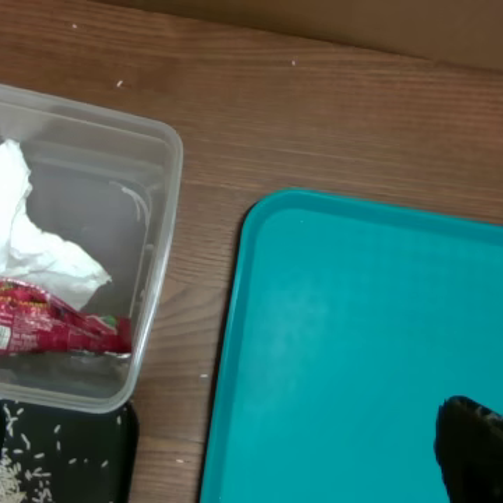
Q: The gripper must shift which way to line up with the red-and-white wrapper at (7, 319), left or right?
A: Left
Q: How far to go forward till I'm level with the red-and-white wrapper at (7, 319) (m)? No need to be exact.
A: About 0.20m
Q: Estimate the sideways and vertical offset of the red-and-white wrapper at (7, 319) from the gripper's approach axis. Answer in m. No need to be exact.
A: 0.15m to the left, 0.11m down
